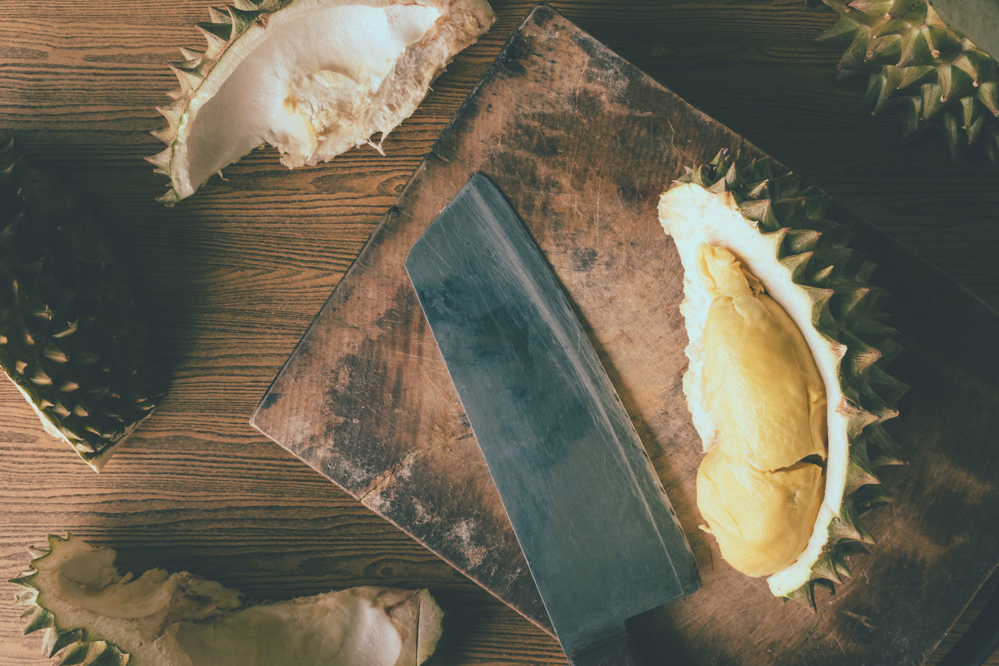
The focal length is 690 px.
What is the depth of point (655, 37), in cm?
40.7
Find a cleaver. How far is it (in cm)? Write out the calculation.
Location: (549, 426)
Edge pixels: (453, 202), (638, 662)
Apparent size = sqrt((638 - 453)**2 + (662 - 202)**2) = 496 px
True size ~ 26.4 cm
Distance = focal length * true size / apparent size = 690 * 26.4 / 496 = 36.7 cm
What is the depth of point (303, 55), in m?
0.395
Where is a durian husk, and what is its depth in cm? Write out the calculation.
Location: (827, 326)
Edge pixels: (751, 162), (871, 542)
Apparent size = sqrt((871 - 751)**2 + (542 - 162)**2) = 398 px
True size ~ 17.0 cm
Distance = focal length * true size / apparent size = 690 * 17.0 / 398 = 29.5 cm
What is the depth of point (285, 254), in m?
0.425
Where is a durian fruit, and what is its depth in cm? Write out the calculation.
Location: (782, 370)
Edge pixels: (750, 162), (814, 602)
Apparent size = sqrt((814 - 750)**2 + (602 - 162)**2) = 445 px
True size ~ 19.4 cm
Distance = focal length * true size / apparent size = 690 * 19.4 / 445 = 30.1 cm
